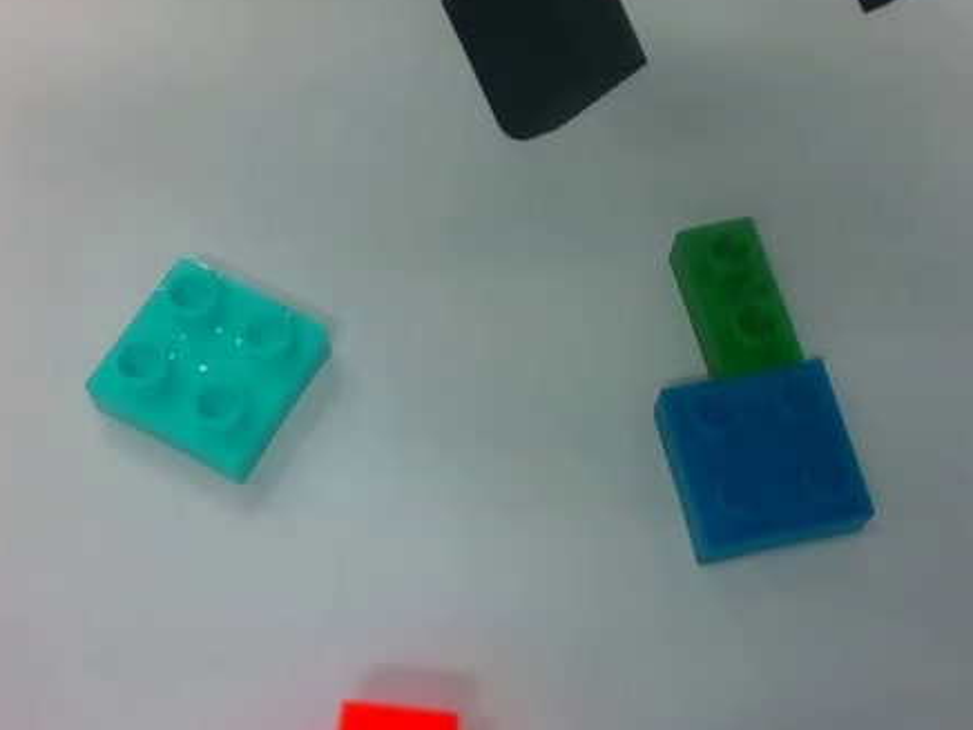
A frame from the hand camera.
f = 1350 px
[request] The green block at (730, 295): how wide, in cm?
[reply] Around 1.7 cm, I'd say.
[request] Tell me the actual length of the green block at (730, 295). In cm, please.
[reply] My estimate is 2.9 cm.
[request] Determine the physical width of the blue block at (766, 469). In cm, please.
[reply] 3.2 cm
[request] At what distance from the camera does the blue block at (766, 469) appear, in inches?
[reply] Somewhere near 9.3 in.
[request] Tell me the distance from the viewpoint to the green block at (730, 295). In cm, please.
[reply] That's 24.9 cm.
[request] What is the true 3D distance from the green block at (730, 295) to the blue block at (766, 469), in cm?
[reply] The distance is about 3.4 cm.
